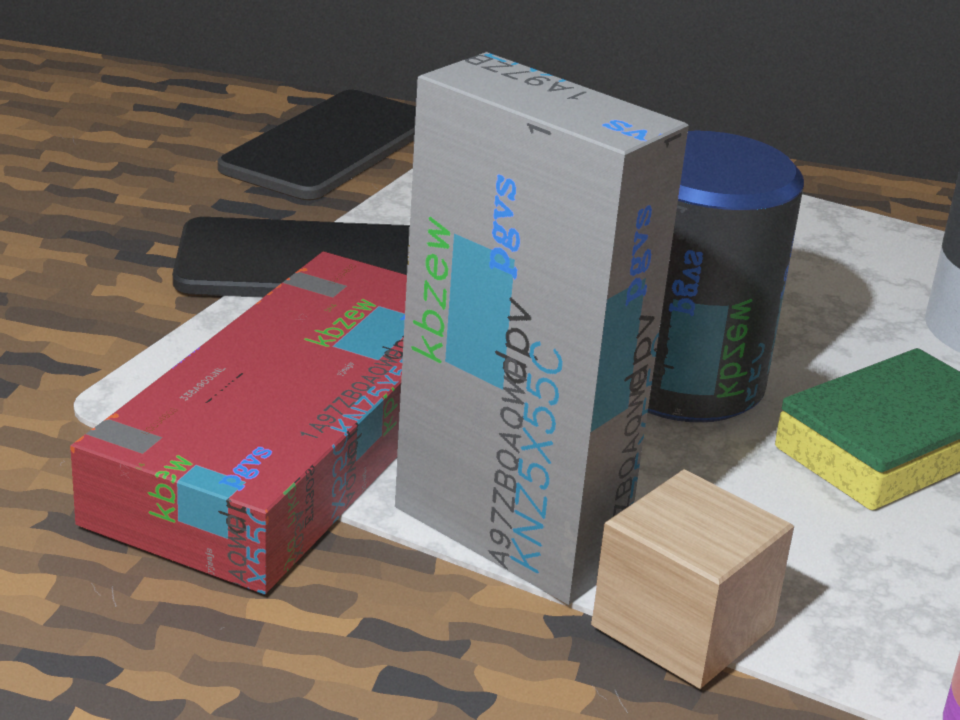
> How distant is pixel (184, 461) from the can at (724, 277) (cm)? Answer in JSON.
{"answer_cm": 23.5}
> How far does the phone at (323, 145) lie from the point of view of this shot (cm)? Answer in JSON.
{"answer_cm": 94.4}
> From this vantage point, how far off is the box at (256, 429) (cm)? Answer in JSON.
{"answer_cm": 62.8}
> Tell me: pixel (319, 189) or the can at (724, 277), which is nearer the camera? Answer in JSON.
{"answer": "can at (724, 277)"}
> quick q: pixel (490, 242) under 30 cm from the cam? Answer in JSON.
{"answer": false}
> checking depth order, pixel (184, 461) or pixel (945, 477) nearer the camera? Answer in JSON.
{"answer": "pixel (184, 461)"}
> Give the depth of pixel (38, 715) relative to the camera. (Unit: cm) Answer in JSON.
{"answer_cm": 54.5}
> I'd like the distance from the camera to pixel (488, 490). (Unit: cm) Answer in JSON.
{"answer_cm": 61.5}
